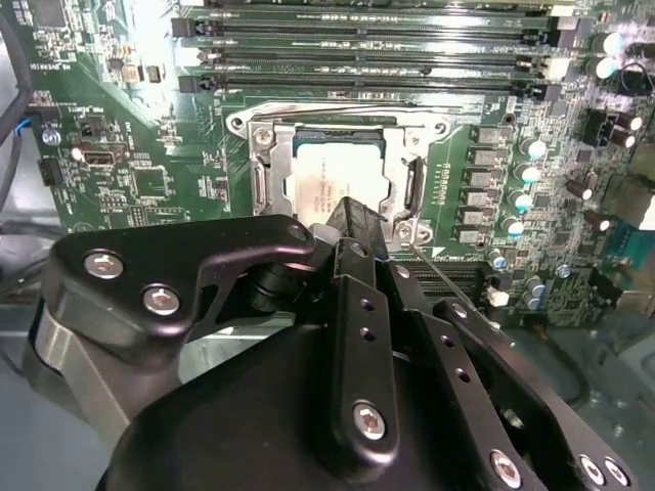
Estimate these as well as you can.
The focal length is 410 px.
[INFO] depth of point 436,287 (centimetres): 23.1
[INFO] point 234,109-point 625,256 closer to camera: point 234,109
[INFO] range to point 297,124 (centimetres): 18.6
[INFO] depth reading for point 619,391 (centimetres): 19.4
